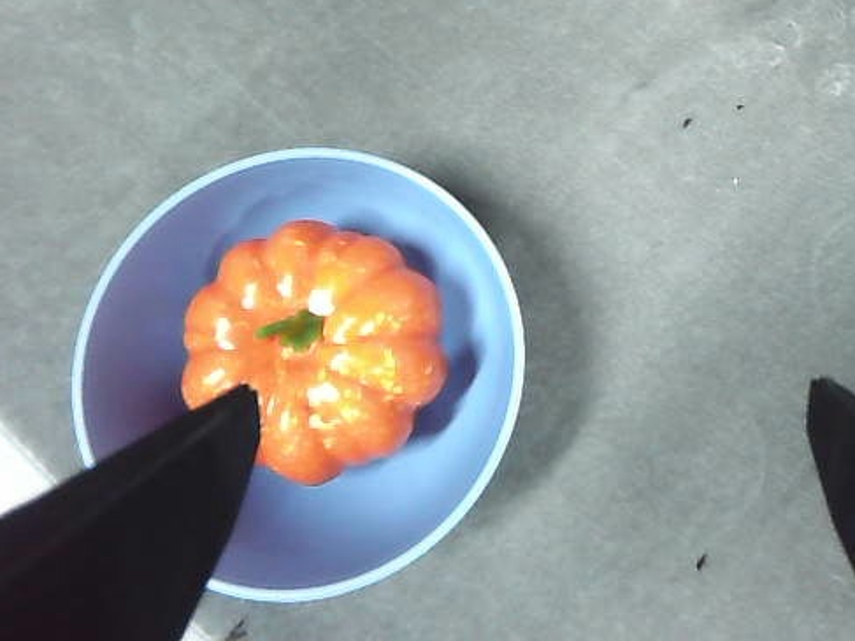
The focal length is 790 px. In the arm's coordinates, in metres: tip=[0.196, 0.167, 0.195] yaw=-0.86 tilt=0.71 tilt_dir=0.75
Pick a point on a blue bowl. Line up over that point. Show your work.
Blue bowl: pixel (306, 543)
Spot straight below the gripper: (548, 457)
Offset right in the image ≈ -0.076 m
Offset up in the image ≈ -0.028 m
Image right, in the arm's axes = (cos(yaw), sin(yaw)) = (cos(-0.86), sin(-0.86)) = (0.652, -0.758)
Image up, in the arm's axes = (-sin(yaw), cos(yaw)) = (0.758, 0.652)
Move = offset right * image right + offset up * image up = -0.076 * (0.652, -0.758) + (-0.028) * (0.758, 0.652) = (-0.071, 0.039) m
New position = tip + move = (0.196, 0.167) + (-0.071, 0.039) = (0.125, 0.206) m
Distance to move = sqrt((-0.071)^2 + 0.039^2) = 0.081 m
Lined up to begin with (within 0.02 m)? 0.081 >= 0.02, so no
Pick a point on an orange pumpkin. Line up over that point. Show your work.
Orange pumpkin: pixel (315, 315)
Spot straight below the gripper: (548, 457)
Offset right in the image ≈ -0.070 m
Offset up in the image ≈ 0.038 m
Image right, in the arm's axes = (cos(yaw), sin(yaw)) = (cos(-0.86), sin(-0.86)) = (0.652, -0.758)
Image up, in the arm's axes = (-sin(yaw), cos(yaw)) = (0.758, 0.652)
Move = offset right * image right + offset up * image up = -0.070 * (0.652, -0.758) + 0.038 * (0.758, 0.652) = (-0.017, 0.078) m
New position = tip + move = (0.196, 0.167) + (-0.017, 0.078) = (0.179, 0.245) m
Distance to move = sqrt((-0.017)^2 + 0.078^2) = 0.080 m
Lined up to begin with (within 0.02 m)? 0.080 >= 0.02, so no
